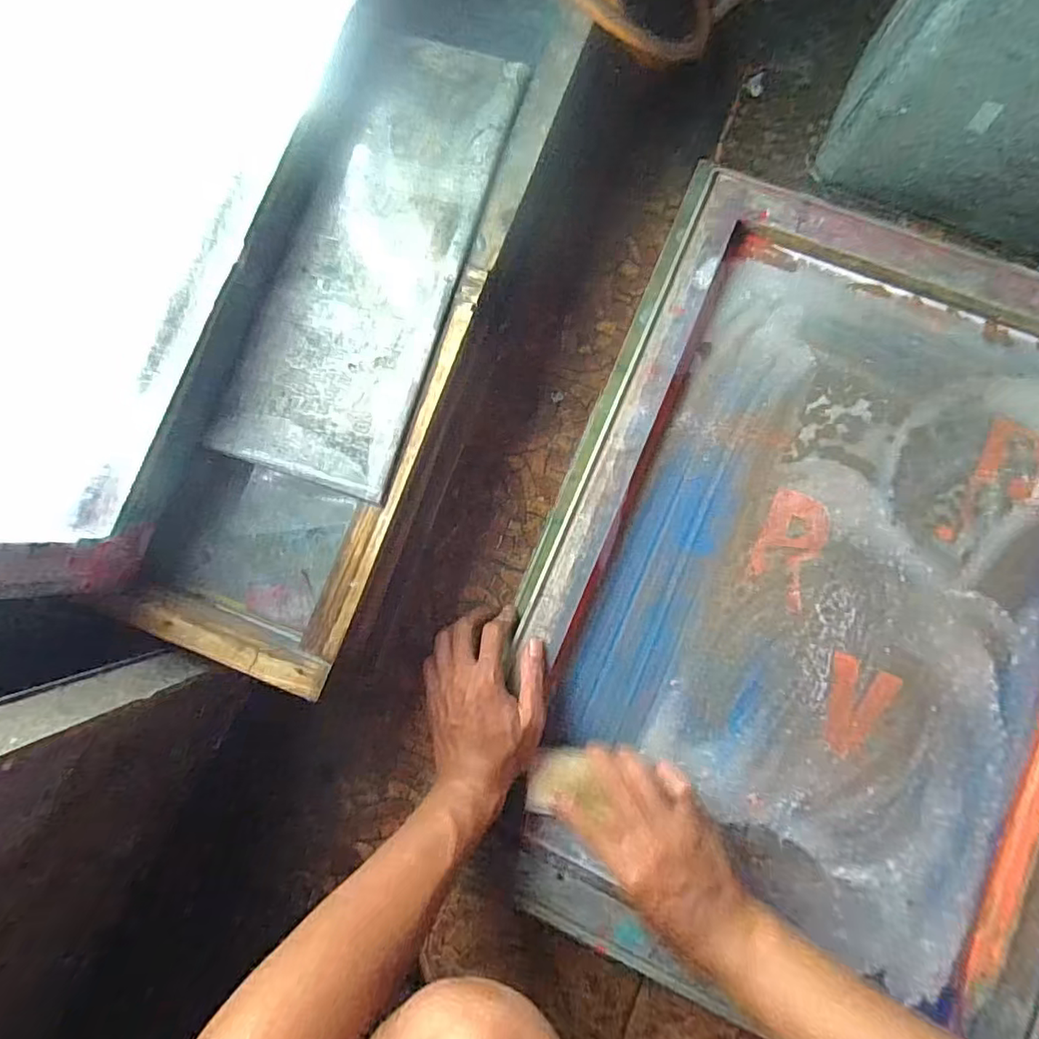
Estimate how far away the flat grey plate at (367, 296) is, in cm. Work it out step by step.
Endpoints: (463, 47), (295, 476)
Actual span ≈ 37.2 cm
Span in the image = √((463 - 295)² + (476 - 47)²) = 461 px
Focal length ≈ 570 px
Distance from the camera = focal length · actual span / span in the image = 570 · 37.2 / 461 = 46.0 cm
